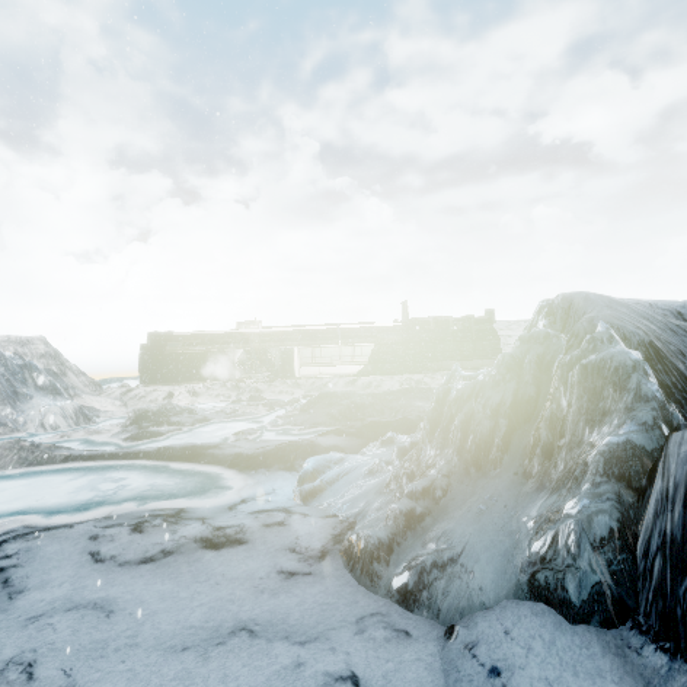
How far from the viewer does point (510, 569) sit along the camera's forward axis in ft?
23.2

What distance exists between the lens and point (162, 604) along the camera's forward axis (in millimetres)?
8052

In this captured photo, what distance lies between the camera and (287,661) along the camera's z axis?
6503 millimetres

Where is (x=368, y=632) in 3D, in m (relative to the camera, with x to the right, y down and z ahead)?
(0.35, 4.20, 7.15)

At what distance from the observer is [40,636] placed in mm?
7080

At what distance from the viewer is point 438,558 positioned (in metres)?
7.78

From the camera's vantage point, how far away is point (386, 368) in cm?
4197

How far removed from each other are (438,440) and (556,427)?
8.20ft

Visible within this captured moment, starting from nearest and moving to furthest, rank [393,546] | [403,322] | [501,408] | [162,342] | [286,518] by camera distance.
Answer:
[393,546], [501,408], [286,518], [162,342], [403,322]

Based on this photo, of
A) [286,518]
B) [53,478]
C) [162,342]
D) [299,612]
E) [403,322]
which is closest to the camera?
[299,612]

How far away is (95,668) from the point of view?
6.41 meters

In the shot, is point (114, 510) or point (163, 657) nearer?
point (163, 657)

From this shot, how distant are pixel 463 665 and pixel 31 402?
30.4 metres

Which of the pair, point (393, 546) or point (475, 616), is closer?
point (475, 616)

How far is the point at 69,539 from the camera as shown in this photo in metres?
10.5

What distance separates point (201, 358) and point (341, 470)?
30.5 m

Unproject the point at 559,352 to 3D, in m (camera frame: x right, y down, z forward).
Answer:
(4.42, 0.18, 9.85)

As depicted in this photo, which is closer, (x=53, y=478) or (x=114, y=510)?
(x=114, y=510)

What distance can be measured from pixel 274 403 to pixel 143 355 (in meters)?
16.7

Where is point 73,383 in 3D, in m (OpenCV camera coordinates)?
(-20.96, 3.10, 35.36)

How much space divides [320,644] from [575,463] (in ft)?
14.7

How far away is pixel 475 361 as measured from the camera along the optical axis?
42285 mm

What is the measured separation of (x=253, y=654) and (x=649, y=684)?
4.69 meters
